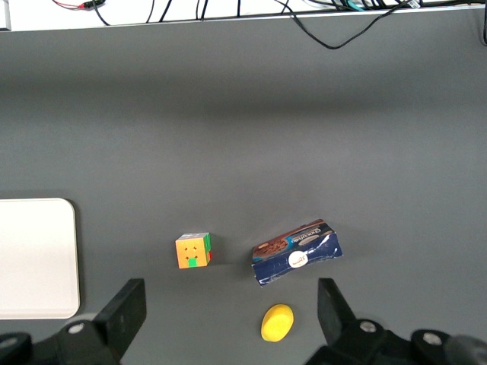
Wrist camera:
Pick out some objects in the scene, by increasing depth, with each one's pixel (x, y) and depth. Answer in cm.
- blue cookie box: [323, 249], 51.8 cm
- rubik's cube: [193, 250], 56.8 cm
- yellow lemon: [278, 321], 60.6 cm

